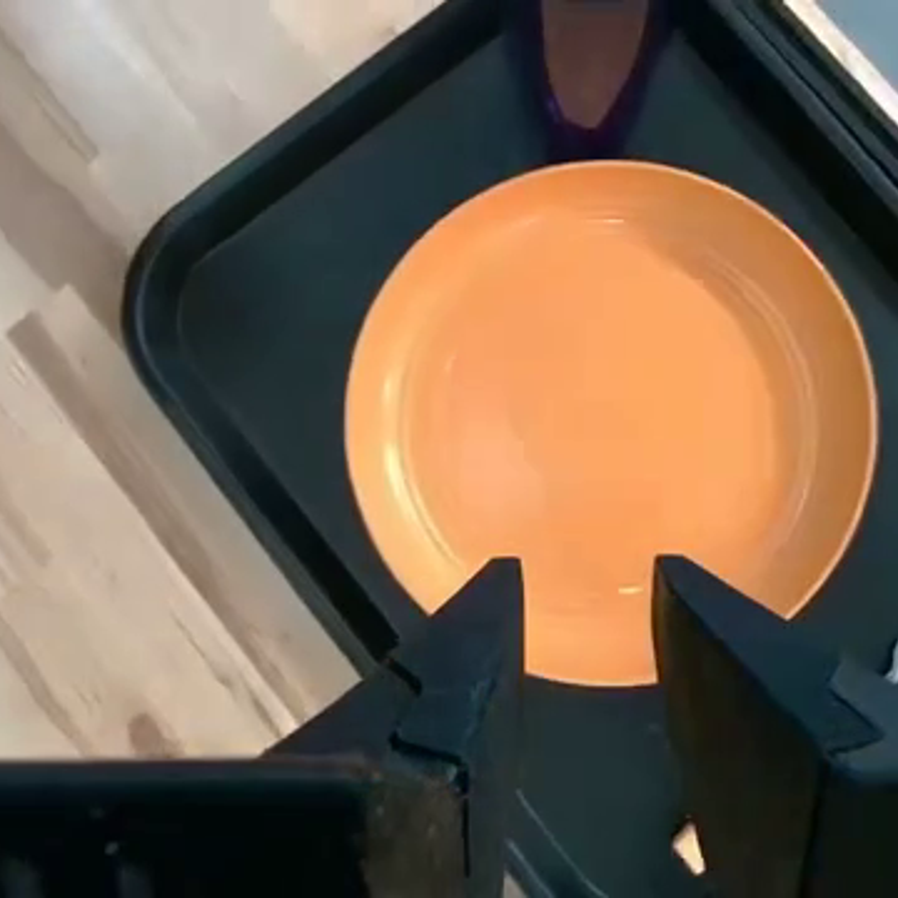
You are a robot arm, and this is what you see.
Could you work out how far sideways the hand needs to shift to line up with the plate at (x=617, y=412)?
Right by 1.5 inches
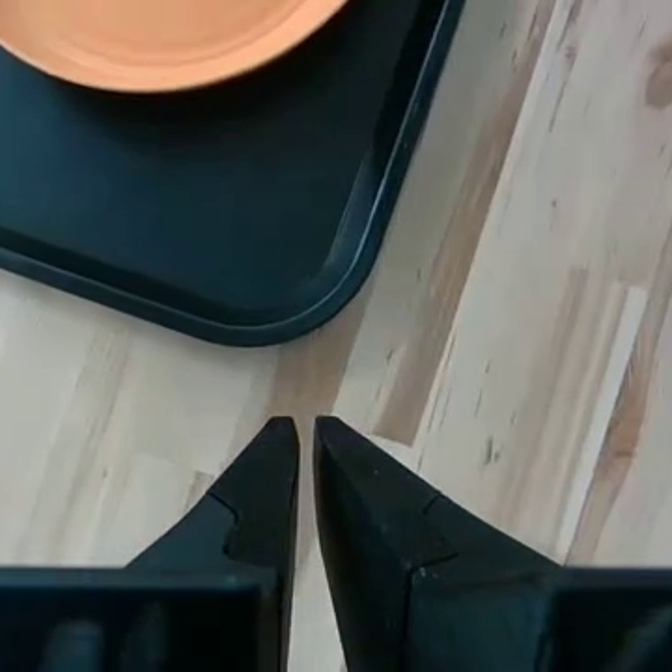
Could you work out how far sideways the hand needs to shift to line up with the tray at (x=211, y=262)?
Left by 1.3 inches
